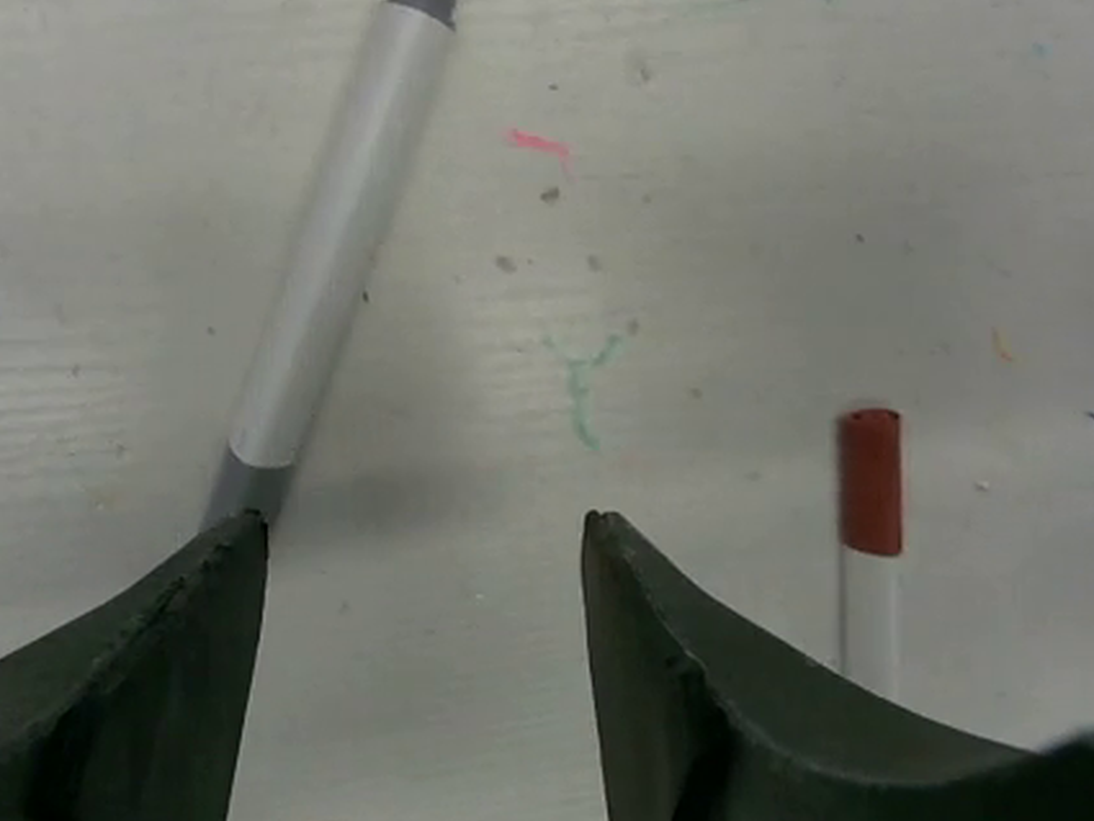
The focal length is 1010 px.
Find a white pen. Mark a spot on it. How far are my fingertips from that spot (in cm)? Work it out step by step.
Where the fingertips would meet: at (436, 542), depth ≈ 14.8 cm
White pen: at (369, 147), depth ≈ 18.4 cm
Ahead = object depth - fingertip depth = 18.4 - 14.8 = 3.6 cm
Right of the fingertips ≈ -1.4 cm
Down from the fingertips ≈ -6.6 cm
Straight-line distance = sqrt(ahead^2 + right^2 + down^2) = sqrt(3.6^2 + (-1.4)^2 + (-6.6)^2) = 7.6 cm
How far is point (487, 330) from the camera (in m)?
0.197
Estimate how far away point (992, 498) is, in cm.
22.9
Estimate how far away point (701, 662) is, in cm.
9.2
